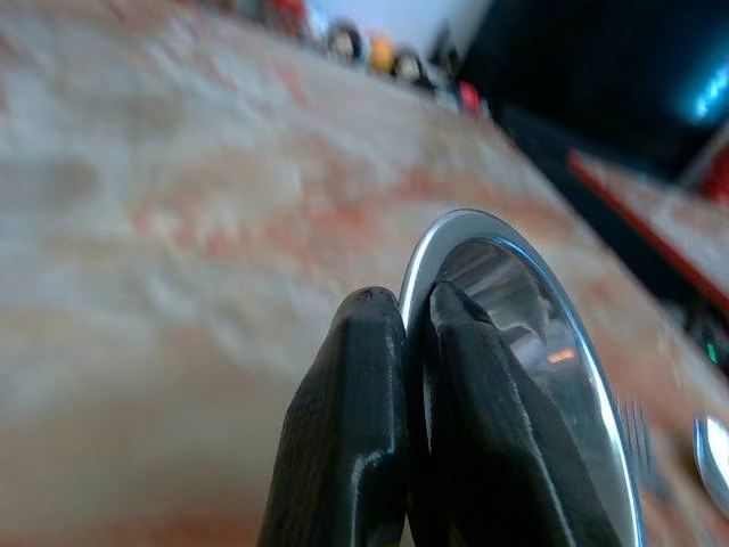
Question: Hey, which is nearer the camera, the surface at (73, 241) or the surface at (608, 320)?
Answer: The surface at (73, 241)

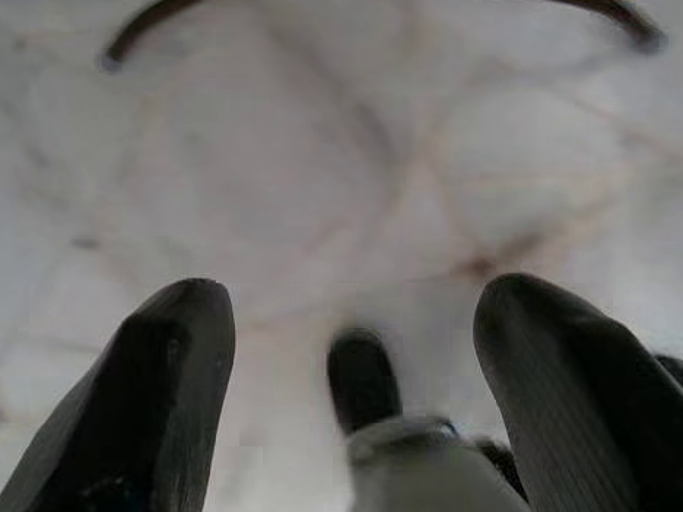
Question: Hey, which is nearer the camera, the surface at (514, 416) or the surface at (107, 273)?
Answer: The surface at (514, 416)

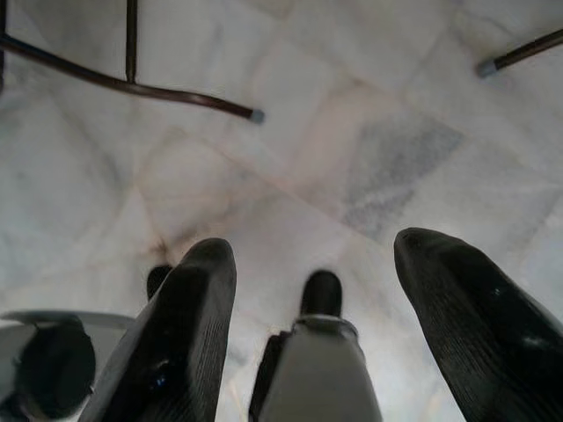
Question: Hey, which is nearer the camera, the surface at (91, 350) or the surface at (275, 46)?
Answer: The surface at (91, 350)

